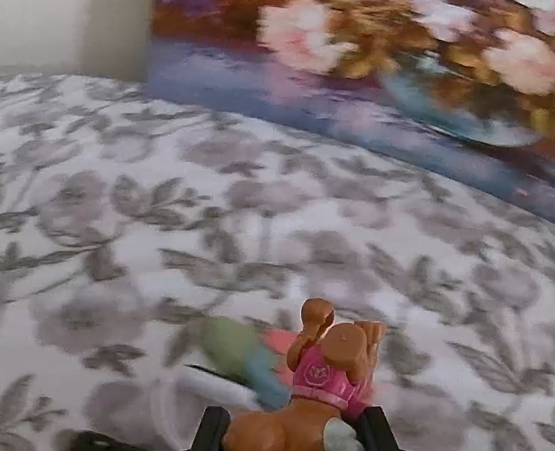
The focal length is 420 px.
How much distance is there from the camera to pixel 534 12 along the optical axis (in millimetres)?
292

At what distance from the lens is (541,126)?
348 mm

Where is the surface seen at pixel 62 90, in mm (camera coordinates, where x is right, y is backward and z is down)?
(-242, -425, -166)

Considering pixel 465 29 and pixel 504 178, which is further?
pixel 504 178

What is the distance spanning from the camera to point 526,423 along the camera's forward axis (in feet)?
0.760

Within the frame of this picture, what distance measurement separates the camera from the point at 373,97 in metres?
0.381

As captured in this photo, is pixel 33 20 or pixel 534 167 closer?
pixel 534 167

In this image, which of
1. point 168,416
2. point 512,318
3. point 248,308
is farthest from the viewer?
point 512,318

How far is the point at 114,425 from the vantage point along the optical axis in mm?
199

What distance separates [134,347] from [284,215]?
0.494ft

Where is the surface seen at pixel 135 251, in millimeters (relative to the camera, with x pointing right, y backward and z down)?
(-99, -281, 16)

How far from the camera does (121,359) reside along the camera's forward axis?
0.745 feet

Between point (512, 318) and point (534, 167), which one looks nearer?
point (512, 318)

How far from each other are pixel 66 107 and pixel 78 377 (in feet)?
0.998

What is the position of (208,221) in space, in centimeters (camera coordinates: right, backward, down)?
(-5.1, -31.0, -0.4)

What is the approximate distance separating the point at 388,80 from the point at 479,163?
12.3 centimetres

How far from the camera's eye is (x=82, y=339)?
231 mm

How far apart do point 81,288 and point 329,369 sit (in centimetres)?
19.7

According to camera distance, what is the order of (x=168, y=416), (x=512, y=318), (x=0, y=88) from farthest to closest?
(x=0, y=88), (x=512, y=318), (x=168, y=416)

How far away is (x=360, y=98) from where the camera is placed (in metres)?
0.384

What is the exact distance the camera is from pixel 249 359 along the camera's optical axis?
0.221m

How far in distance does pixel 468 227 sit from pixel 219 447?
33.0 cm

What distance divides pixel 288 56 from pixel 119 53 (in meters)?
0.230
